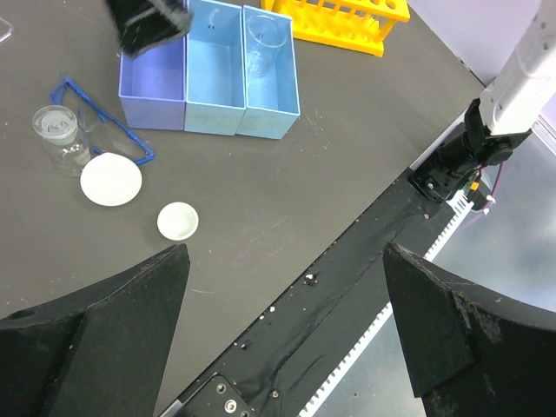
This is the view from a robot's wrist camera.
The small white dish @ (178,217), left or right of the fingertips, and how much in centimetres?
Left by 12.6 centimetres.
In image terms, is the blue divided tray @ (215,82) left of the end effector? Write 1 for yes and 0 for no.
1
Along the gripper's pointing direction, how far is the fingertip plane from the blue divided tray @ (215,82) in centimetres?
39.0 centimetres.
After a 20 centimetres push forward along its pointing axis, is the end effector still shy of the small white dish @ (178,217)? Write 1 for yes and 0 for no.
0
